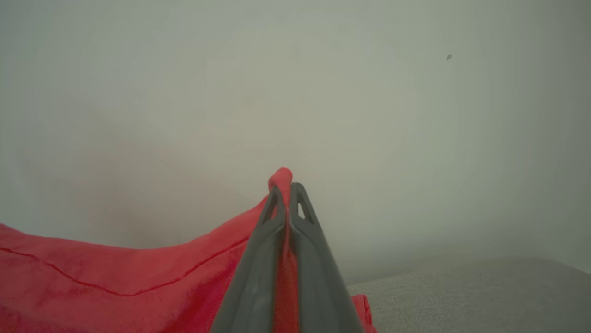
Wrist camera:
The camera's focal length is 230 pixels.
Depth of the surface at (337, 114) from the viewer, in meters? Roughly 0.302 m from the viewpoint.
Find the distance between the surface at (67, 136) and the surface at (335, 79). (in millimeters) Close to 348 mm.
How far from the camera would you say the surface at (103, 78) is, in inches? Depth: 9.6 in.
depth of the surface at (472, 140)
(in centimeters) It's 32.0 cm away.
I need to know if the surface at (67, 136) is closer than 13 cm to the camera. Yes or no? No
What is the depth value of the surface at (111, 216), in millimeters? 333 mm from the camera.
